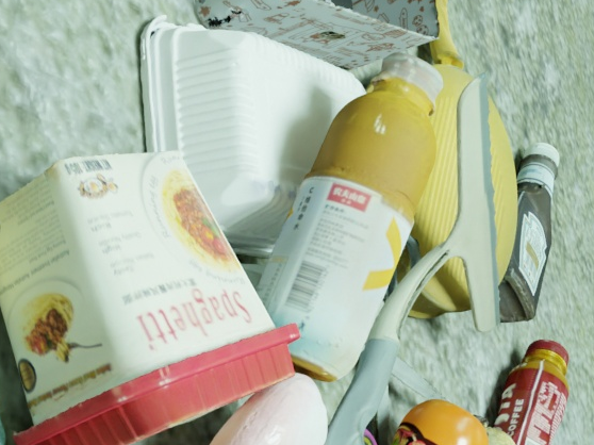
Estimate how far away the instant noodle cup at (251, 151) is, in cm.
60.7
